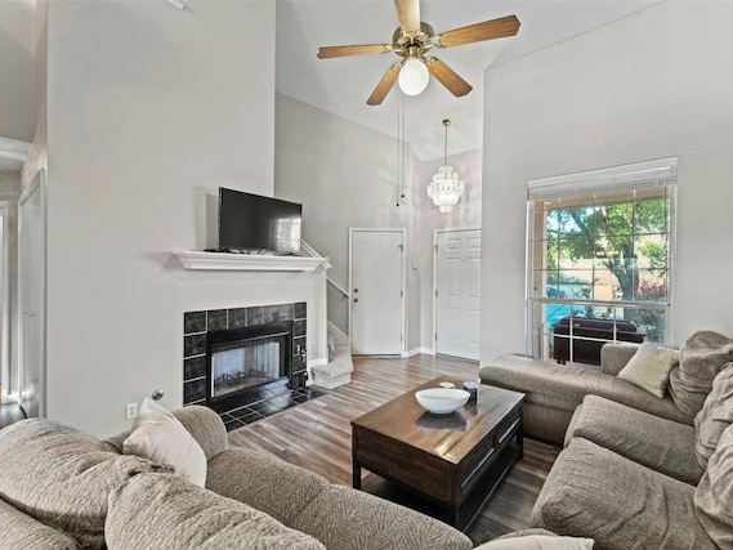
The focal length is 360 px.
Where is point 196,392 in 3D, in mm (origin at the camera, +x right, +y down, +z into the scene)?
(-1462, 1006, 3012)

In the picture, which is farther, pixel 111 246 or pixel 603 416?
pixel 111 246

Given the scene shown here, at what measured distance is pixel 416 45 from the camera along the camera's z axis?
228cm

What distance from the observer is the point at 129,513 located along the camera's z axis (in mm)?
703

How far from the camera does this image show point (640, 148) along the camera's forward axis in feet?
10.5

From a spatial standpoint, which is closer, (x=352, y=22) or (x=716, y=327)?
(x=716, y=327)

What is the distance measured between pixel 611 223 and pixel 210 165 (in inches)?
147

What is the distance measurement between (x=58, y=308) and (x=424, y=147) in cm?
506

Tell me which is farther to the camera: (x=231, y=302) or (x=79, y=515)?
(x=231, y=302)

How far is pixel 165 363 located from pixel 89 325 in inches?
24.4

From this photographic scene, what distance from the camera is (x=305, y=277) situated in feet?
13.3

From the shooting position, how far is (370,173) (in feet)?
18.0

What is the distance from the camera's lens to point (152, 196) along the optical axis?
273 cm

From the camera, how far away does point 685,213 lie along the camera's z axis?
9.83 ft

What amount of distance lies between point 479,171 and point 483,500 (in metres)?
4.51

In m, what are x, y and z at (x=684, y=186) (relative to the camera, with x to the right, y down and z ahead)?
(2.61, -0.73, 3.00)

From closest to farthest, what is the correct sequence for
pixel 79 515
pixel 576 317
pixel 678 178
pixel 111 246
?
pixel 79 515, pixel 111 246, pixel 678 178, pixel 576 317

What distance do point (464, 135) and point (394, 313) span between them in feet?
9.31

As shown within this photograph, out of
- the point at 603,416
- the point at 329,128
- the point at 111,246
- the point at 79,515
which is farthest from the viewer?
the point at 329,128

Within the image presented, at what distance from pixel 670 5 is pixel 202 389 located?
5118mm

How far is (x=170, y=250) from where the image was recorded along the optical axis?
9.32 feet

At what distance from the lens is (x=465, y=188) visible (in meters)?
5.52

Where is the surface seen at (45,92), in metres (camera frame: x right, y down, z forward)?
(-2.13, -1.21, 2.30)
